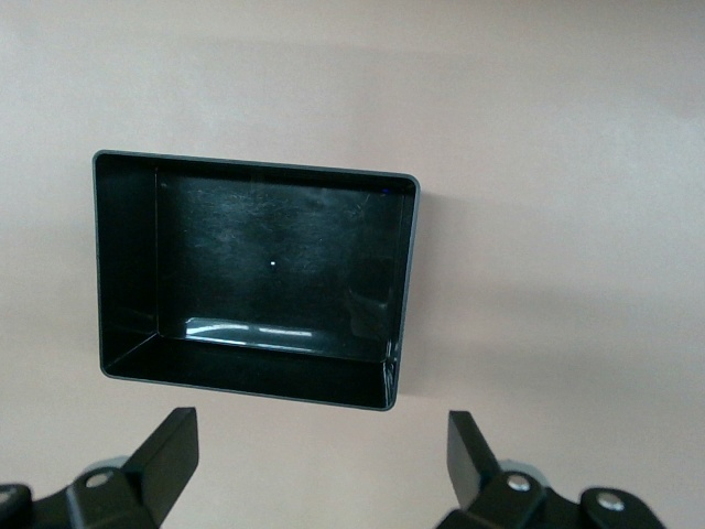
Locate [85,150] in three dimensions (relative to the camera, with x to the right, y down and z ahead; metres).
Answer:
(-0.330, -0.141, 0.516)

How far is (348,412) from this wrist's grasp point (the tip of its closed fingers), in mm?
407

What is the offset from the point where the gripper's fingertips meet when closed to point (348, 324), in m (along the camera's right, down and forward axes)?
(0.003, 0.012, 0.364)

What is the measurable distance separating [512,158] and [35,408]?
707 millimetres

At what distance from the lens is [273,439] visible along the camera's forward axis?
56.5 cm

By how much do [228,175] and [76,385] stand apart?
1.183 feet

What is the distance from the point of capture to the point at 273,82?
19.07 inches

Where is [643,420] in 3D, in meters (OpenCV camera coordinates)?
(0.354, 0.189, 0.518)

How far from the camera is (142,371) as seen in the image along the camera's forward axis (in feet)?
1.511

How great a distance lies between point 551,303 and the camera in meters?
0.502

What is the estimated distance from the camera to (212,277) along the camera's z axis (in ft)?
1.744

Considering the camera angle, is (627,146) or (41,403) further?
(41,403)

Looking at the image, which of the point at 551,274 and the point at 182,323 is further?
the point at 182,323

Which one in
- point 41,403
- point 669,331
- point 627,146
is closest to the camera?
point 627,146

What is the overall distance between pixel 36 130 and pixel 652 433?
0.842 m

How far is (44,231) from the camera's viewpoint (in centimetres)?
53.8

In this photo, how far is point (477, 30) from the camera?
457mm

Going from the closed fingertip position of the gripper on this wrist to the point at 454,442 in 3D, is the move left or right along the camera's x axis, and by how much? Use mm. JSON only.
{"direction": "right", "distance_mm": 43}

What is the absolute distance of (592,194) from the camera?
1.563 ft

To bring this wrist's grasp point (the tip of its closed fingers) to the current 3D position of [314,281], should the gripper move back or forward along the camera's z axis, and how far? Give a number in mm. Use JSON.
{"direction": "forward", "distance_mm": 358}

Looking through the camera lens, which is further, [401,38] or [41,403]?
[41,403]

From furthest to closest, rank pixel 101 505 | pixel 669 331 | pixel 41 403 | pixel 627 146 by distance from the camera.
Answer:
pixel 41 403, pixel 669 331, pixel 627 146, pixel 101 505

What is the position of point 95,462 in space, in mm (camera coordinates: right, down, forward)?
(-367, 277, 596)

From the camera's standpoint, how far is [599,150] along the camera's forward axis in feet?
1.534

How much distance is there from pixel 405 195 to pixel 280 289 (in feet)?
0.623

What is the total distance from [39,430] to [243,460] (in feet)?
0.969

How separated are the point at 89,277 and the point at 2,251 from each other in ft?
0.393
